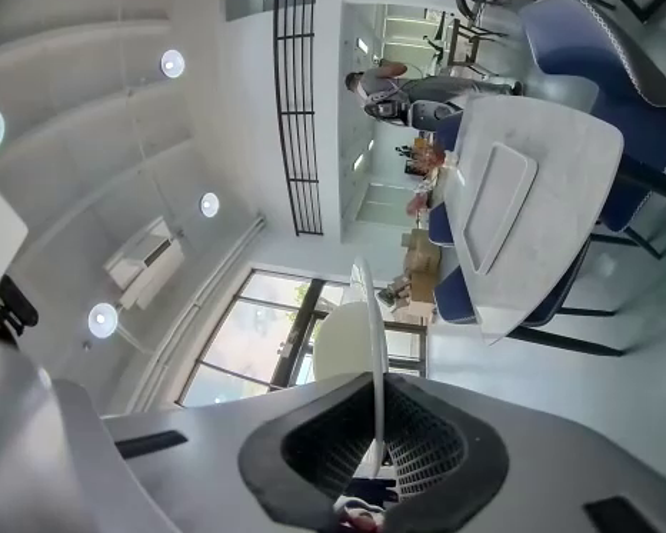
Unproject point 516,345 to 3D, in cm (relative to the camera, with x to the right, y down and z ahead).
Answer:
(127.3, 57.3, 113.2)

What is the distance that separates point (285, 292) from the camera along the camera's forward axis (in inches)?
203.32

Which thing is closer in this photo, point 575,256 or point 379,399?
point 379,399

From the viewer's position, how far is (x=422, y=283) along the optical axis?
370.2 centimetres

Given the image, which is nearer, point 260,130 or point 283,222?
point 260,130

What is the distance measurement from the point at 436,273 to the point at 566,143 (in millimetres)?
3844

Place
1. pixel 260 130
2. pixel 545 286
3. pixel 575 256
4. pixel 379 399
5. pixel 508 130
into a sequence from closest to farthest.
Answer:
pixel 379 399, pixel 575 256, pixel 545 286, pixel 508 130, pixel 260 130

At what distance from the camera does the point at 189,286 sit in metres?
4.74

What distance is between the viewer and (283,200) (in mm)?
5583

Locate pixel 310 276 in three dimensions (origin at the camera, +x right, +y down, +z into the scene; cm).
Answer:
(-53.5, 23.8, 525.5)

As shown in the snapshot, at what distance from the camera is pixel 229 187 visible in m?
5.62

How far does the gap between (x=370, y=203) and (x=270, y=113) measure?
147.79 inches

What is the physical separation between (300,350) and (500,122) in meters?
4.37

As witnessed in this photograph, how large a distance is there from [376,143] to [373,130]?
421 mm

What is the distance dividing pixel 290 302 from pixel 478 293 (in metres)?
4.63

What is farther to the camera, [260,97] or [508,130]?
[260,97]

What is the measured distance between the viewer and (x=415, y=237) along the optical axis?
405.2 cm

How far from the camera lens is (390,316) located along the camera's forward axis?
429.0cm

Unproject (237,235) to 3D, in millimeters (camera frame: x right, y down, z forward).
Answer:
(-2582, -837, 5804)

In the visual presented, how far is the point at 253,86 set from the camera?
370.1 cm

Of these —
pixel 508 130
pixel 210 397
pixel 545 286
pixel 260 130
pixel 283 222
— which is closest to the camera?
pixel 545 286

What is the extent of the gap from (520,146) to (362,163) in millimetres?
6318

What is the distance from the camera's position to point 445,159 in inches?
40.20
